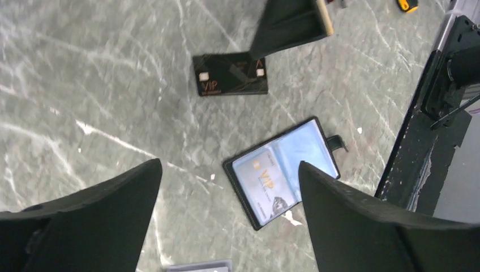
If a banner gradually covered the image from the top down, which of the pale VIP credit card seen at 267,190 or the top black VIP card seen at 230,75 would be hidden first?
the top black VIP card

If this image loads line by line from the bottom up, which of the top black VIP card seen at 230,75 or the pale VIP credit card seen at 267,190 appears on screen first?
the pale VIP credit card

